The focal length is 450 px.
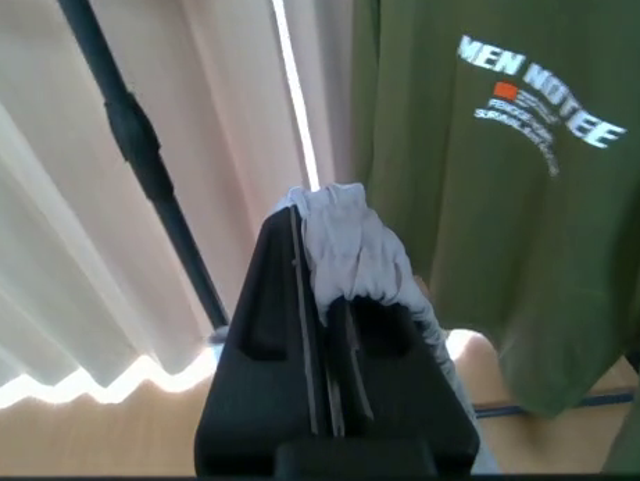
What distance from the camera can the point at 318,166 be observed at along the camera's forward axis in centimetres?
64.1

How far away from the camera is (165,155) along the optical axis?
598 mm

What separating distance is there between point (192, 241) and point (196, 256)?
0.80 inches

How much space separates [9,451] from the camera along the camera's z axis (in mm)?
1004

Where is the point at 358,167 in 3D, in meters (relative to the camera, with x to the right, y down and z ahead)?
(0.049, -0.098, 0.614)

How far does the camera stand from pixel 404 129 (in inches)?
20.15

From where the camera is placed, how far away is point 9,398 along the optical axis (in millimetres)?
1033

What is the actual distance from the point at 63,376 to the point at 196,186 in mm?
654

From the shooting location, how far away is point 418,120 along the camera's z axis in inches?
19.59

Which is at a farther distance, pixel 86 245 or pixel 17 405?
pixel 17 405

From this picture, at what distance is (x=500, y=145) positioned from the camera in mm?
426

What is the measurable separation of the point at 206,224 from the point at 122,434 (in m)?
0.631

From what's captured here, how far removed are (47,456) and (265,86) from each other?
3.269 ft

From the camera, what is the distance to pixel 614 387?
95.3 cm

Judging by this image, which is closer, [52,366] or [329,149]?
[329,149]

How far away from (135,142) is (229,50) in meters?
0.210

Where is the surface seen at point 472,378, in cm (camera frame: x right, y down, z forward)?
(32.4, 29.7, 100.7)

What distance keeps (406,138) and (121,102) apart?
0.309 m

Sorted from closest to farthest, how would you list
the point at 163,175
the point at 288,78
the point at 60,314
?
the point at 163,175 → the point at 288,78 → the point at 60,314

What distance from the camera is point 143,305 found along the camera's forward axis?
0.826m

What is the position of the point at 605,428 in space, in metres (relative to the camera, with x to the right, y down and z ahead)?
(0.535, 0.355, 0.904)

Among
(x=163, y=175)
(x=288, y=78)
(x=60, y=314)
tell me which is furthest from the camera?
(x=60, y=314)

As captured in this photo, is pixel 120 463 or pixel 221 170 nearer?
pixel 221 170
